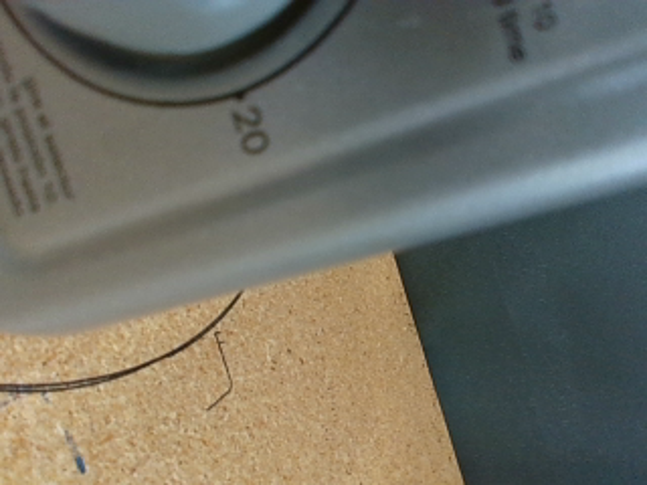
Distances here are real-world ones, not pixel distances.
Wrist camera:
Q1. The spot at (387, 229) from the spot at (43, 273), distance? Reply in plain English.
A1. ~37 mm

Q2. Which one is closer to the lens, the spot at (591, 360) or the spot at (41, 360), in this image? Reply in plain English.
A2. I'd say the spot at (41, 360).

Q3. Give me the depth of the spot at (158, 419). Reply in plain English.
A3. Maybe 197 mm.

